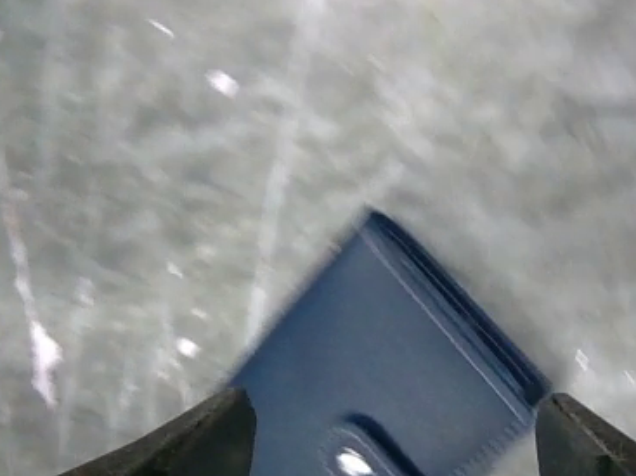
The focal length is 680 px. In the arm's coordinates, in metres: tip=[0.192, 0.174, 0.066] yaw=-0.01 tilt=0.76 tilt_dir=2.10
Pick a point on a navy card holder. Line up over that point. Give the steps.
Navy card holder: pixel (390, 393)
Where the gripper would land: (473, 353)
Error right in the picture ≈ -0.024 m
Error up in the picture ≈ -0.015 m
Picture right, in the arm's axes = (cos(yaw), sin(yaw)) = (cos(-0.01), sin(-0.01)) = (1.000, -0.010)
Picture up, in the arm's axes = (-sin(yaw), cos(yaw)) = (0.010, 1.000)
Move = error right × picture right + error up × picture up = -0.024 × (1.000, -0.010) + (-0.015) × (0.010, 1.000) = (-0.024, -0.015) m
New position = tip + move = (0.192, 0.174) + (-0.024, -0.015) = (0.168, 0.159) m
Distance to move = √((-0.024)² + (-0.015)²) = 0.028 m
Lined up to begin with (within 0.02 m)? 0.028 ≥ 0.02, so no
